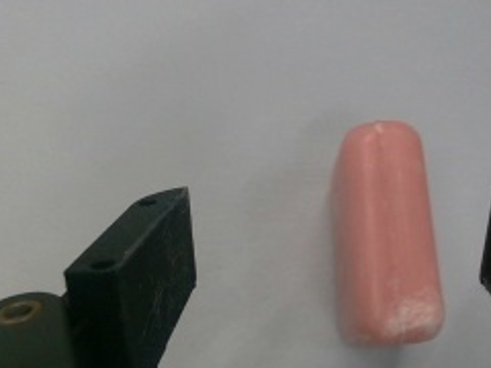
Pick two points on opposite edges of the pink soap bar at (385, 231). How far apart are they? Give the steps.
Real size ≈ 7.5 cm
Endpoints: (379, 121), (393, 344)
Size in pixels = √((393 - 379)² + (344 - 121)²) = 223 px
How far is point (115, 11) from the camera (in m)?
0.23
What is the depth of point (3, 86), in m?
0.21
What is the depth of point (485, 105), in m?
0.22
